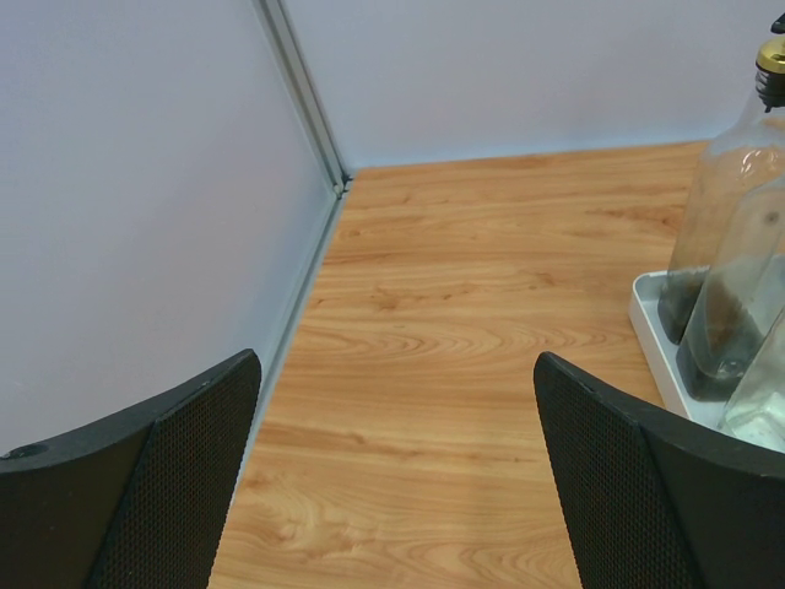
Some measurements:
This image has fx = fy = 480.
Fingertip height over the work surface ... 29.8 centimeters
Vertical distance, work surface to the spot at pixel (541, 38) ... 15.1 centimeters
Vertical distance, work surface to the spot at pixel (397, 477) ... 0.0 centimeters
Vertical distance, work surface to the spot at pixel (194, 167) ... 19.3 centimeters
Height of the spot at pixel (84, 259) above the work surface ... 22.2 centimeters
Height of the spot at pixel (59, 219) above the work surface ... 25.5 centimeters
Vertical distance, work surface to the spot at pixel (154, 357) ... 11.5 centimeters
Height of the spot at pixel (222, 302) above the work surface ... 7.2 centimeters
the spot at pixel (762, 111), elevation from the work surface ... 22.5 centimeters
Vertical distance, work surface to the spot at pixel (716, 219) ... 15.5 centimeters
